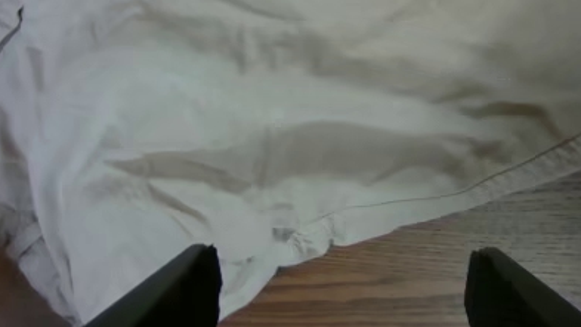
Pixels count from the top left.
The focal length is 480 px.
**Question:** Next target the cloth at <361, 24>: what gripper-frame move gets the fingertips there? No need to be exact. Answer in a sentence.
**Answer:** Travel 0.01 m right, 0.00 m up and 0.17 m forward.

